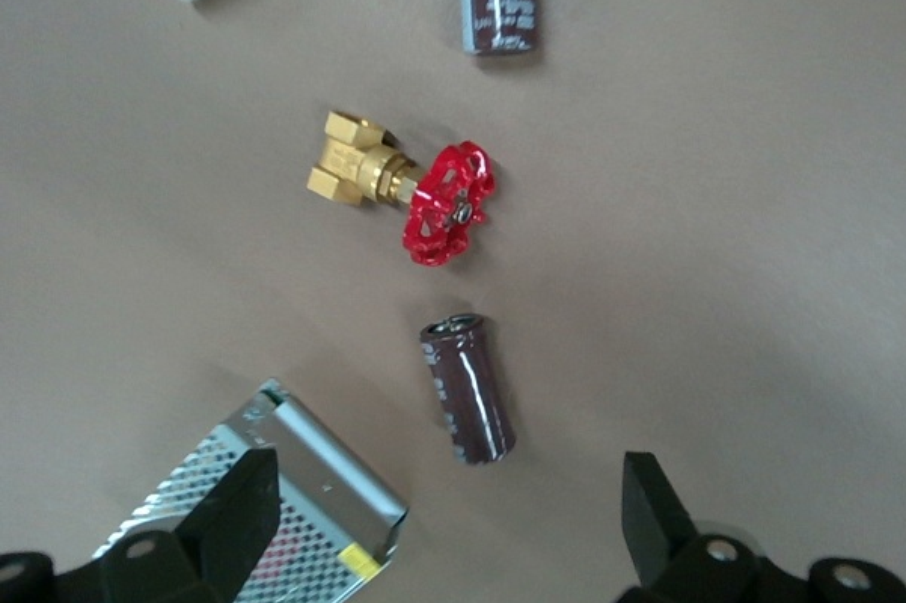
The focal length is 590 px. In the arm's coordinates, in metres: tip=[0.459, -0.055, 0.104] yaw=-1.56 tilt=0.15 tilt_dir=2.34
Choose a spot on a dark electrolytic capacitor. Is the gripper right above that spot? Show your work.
Dark electrolytic capacitor: at (454, 342)
Going straight down, the gripper lands at: (487, 364)
Gap right in the picture ~ -0.013 m
Gap up in the picture ~ 0.011 m
Picture right, in the arm's axes = (cos(yaw), sin(yaw)) = (cos(-1.56), sin(-1.56)) = (0.011, -1.000)
Picture up, in the arm's axes = (-sin(yaw), cos(yaw)) = (1.000, 0.011)
Move = gap right * picture right + gap up * picture up = -0.013 * (0.011, -1.000) + 0.011 * (1.000, 0.011) = (0.011, 0.013) m
New position = tip + move = (0.459, -0.055) + (0.011, 0.013) = (0.470, -0.042) m
Length of the move = sqrt(0.011**2 + 0.013**2) = 0.017 m
Lined up (within 0.02 m)? 0.017 < 0.02, so yes
